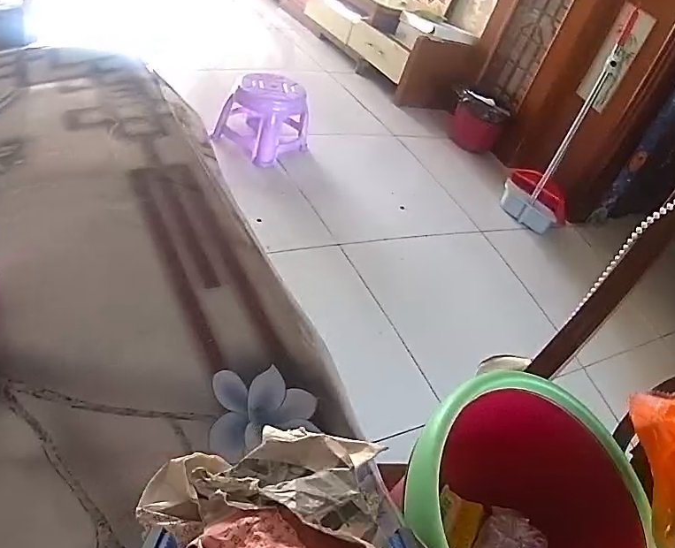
Input: Measure the surface at [428, 20] to the surface at [320, 153], straight line. [millimeters]
Output: 1029
Input: Range to the surface at [431, 493] in millimeters?
Output: 329
Input: Depth of the surface at [320, 153] from the viewer in millimeters?
Output: 1908
Input: In this picture, how far from the camera is the surface at [210, 281] in millimeters?
Output: 305
Input: i need the depth for the surface at [320, 372]
[millimeters]
Output: 283
